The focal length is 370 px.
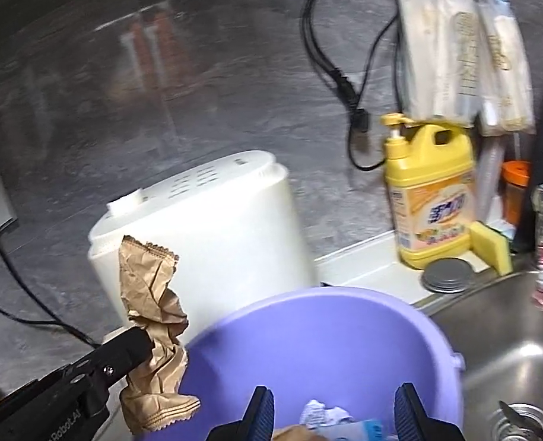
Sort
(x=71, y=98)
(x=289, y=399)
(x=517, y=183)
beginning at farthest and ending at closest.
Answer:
(x=517, y=183) > (x=71, y=98) > (x=289, y=399)

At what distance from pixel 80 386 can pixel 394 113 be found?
492 millimetres

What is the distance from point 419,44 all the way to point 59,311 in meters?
0.657

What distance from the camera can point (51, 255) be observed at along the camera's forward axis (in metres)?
0.472

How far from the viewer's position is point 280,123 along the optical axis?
508 millimetres

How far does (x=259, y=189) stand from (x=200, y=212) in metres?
0.051

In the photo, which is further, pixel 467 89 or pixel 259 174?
pixel 467 89

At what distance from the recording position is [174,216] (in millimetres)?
279

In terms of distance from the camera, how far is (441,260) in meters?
0.523

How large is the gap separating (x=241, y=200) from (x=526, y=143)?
581 millimetres

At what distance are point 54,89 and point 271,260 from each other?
1.292 ft

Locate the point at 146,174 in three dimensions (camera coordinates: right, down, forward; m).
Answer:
(-0.172, -0.069, 0.483)

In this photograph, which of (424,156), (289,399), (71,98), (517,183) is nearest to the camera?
(289,399)

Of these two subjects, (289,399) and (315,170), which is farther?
(315,170)

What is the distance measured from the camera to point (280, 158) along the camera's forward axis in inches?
20.55

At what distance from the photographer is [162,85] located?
45.7cm

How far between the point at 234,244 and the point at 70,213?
31.5 cm

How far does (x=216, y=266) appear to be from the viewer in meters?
0.289

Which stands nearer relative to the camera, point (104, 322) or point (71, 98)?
point (71, 98)

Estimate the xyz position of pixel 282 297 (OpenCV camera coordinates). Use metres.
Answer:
(0.008, 0.058, 0.272)

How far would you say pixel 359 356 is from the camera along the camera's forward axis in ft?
0.833

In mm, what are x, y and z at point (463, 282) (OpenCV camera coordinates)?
(273, 81, 466)

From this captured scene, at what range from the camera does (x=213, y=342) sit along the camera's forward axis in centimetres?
26.1
